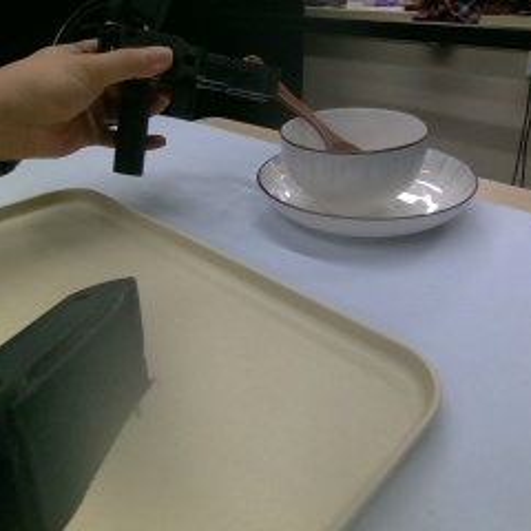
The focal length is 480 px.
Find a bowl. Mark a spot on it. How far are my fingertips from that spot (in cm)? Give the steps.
Where the fingertips would meet: pixel (362, 302), depth: about 11.2 cm
Bowl: pixel (352, 182), depth: about 33.9 cm
Forward = object depth - fingertip depth = 33.9 - 11.2 = 22.7 cm
Right of the fingertips: about 1.2 cm
Down from the fingertips: about -6.8 cm
Straight-line distance = sqrt(forward^2 + right^2 + down^2) = sqrt(22.7^2 + 1.2^2 + (-6.8)^2) = 23.7 cm
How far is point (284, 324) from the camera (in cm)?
27.7
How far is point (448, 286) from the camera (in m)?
0.314
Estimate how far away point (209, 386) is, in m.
0.238
